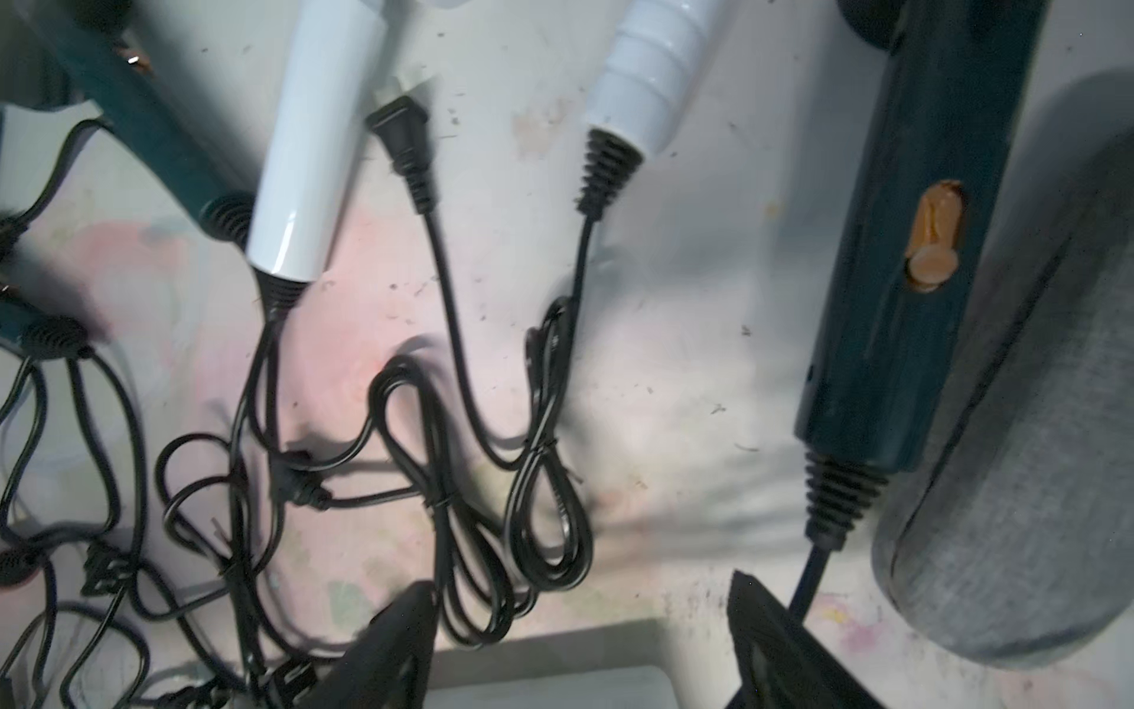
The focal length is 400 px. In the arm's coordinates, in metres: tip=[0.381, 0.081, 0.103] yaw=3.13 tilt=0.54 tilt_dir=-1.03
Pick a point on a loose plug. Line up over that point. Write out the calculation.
Loose plug: at (403, 131)
Going straight down, the gripper lands at: (631, 483)
Gap right in the image ~ -0.105 m
Gap up in the image ~ 0.152 m
Image right, in the arm's axes = (cos(yaw), sin(yaw)) = (cos(3.13), sin(3.13)) = (-1.000, 0.012)
Image up, in the arm's axes = (-sin(yaw), cos(yaw)) = (-0.012, -1.000)
Move = gap right * image right + gap up * image up = -0.105 * (-1.000, 0.012) + 0.152 * (-0.012, -1.000) = (0.103, -0.153) m
Goal = tip + move = (0.381, 0.081) + (0.103, -0.153) = (0.484, -0.072) m
Length of the move = sqrt(0.103**2 + (-0.153)**2) = 0.184 m
Lined up before moving (within 0.02 m)? 0.184 >= 0.02, so no
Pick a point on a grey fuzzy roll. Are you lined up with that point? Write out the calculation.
Grey fuzzy roll: at (1011, 521)
Going straight down, the gripper lands at: (631, 483)
Gap right in the image ~ 0.113 m
Gap up in the image ~ 0.010 m, after correcting for the viewing angle (in raw pixels, the point is below the landing spot)
Image right, in the arm's axes = (cos(yaw), sin(yaw)) = (cos(3.13), sin(3.13)) = (-1.000, 0.012)
Image up, in the arm's axes = (-sin(yaw), cos(yaw)) = (-0.012, -1.000)
Move = gap right * image right + gap up * image up = 0.113 * (-1.000, 0.012) + 0.010 * (-0.012, -1.000) = (-0.113, -0.009) m
Goal = tip + move = (0.381, 0.081) + (-0.113, -0.009) = (0.268, 0.072) m
Length of the move = sqrt((-0.113)**2 + (-0.009)**2) = 0.113 m
Lined up (within 0.02 m)? 0.113 >= 0.02, so no
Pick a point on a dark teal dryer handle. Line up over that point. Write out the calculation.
Dark teal dryer handle: at (908, 246)
Going straight down, the gripper lands at: (631, 483)
Gap right in the image ~ 0.081 m
Gap up in the image ~ 0.080 m
Image right, in the arm's axes = (cos(yaw), sin(yaw)) = (cos(3.13), sin(3.13)) = (-1.000, 0.012)
Image up, in the arm's axes = (-sin(yaw), cos(yaw)) = (-0.012, -1.000)
Move = gap right * image right + gap up * image up = 0.081 * (-1.000, 0.012) + 0.080 * (-0.012, -1.000) = (-0.082, -0.079) m
Goal = tip + move = (0.381, 0.081) + (-0.082, -0.079) = (0.299, 0.002) m
Length of the move = sqrt((-0.082)**2 + (-0.079)**2) = 0.114 m
Lined up before moving (within 0.02 m)? 0.114 >= 0.02, so no
